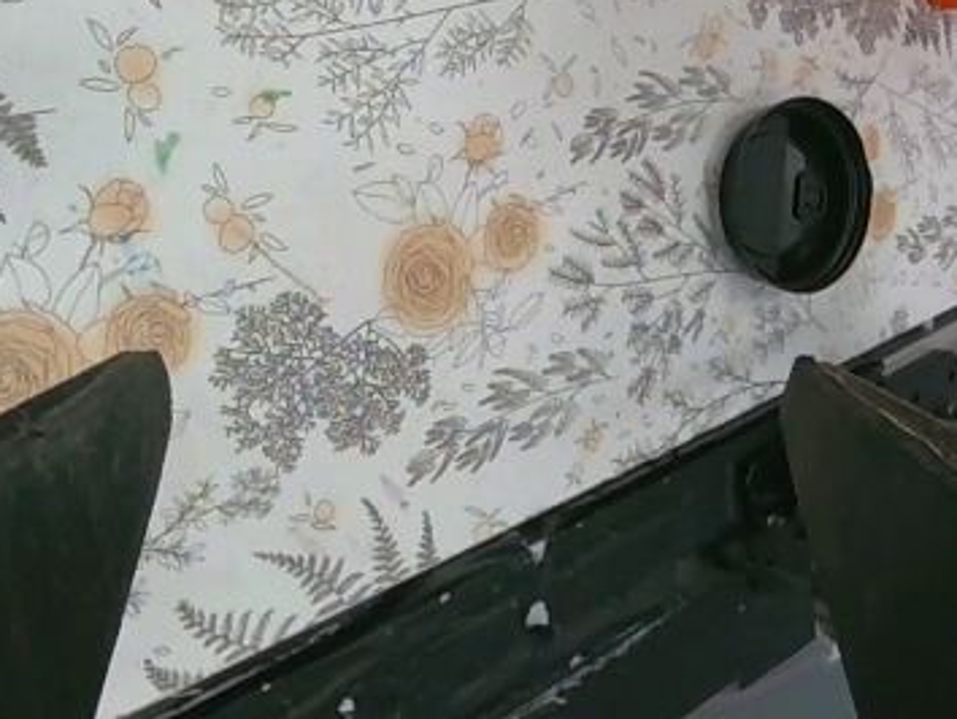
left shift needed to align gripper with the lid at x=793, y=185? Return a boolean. false
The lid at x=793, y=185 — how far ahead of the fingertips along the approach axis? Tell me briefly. Something like 27.1 centimeters.
